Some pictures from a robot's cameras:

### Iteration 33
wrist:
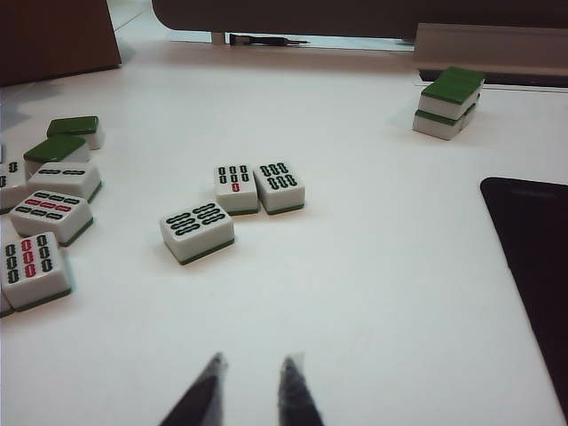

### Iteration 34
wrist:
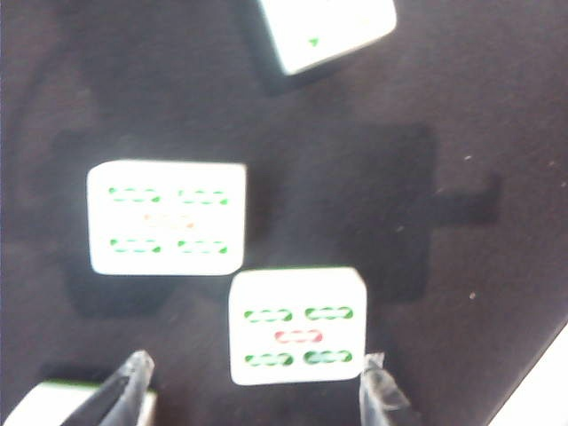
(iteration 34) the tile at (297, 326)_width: 4.6 centimetres
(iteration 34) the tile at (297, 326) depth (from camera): 13.3 centimetres
